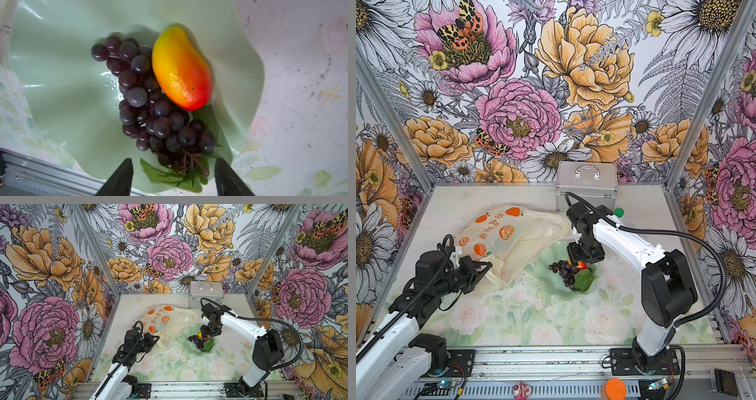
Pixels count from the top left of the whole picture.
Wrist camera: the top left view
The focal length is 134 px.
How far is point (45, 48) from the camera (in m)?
0.126
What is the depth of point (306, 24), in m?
0.138
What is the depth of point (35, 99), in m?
0.140
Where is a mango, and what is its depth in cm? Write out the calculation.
Position in the image: (181, 70)
Endpoints: (157, 38), (204, 105)
Size in pixels = √((204 − 157)² + (105 − 38)²) = 82 px
Actual size ≈ 7.7 cm
Depth = focal length × actual size ÷ size in pixels = 134 × 7.7 ÷ 82 = 12.6 cm
